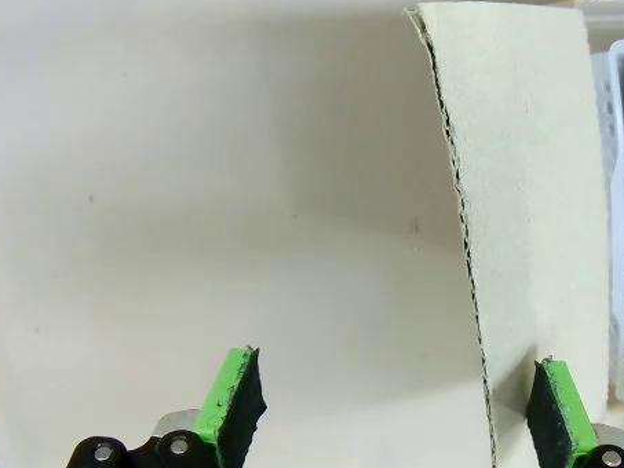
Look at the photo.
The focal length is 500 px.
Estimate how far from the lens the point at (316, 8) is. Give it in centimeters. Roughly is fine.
26 centimeters.
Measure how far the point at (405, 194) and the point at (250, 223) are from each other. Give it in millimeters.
94 millimeters.
